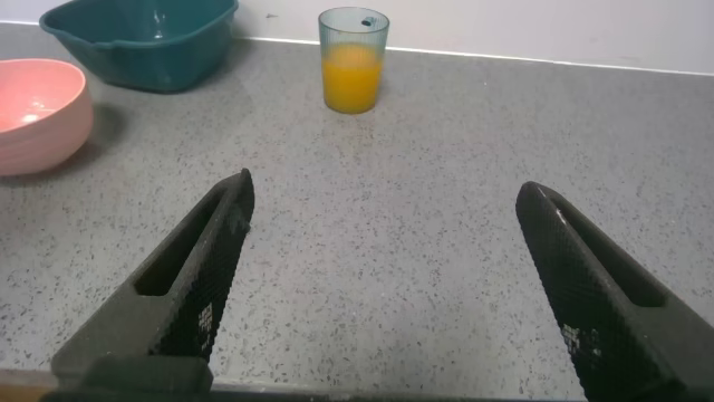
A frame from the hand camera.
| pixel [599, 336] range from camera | 7.9 cm |
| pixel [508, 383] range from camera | 25.0 cm |
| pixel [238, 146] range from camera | 41.9 cm |
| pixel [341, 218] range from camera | 35.0 cm |
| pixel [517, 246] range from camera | 33.7 cm |
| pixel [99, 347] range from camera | 6.4 cm |
